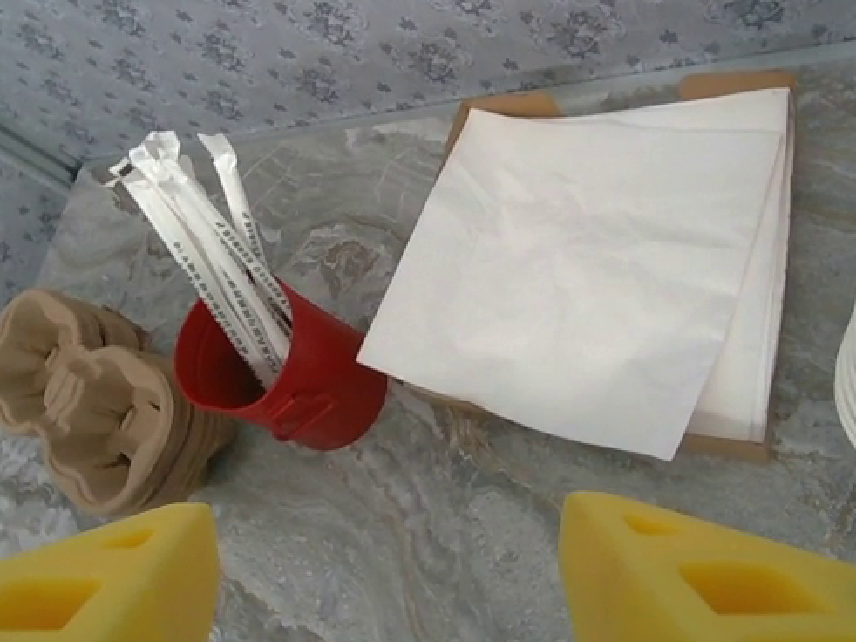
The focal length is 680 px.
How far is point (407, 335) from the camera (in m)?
0.428
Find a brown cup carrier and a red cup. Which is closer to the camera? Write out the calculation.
Brown cup carrier: at (129, 423), depth ≈ 51.2 cm
Red cup: at (325, 400), depth ≈ 42.1 cm
Compare the depths: 42.1 < 51.2
Closer: red cup
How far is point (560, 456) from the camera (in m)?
0.410
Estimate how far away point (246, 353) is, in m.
0.457
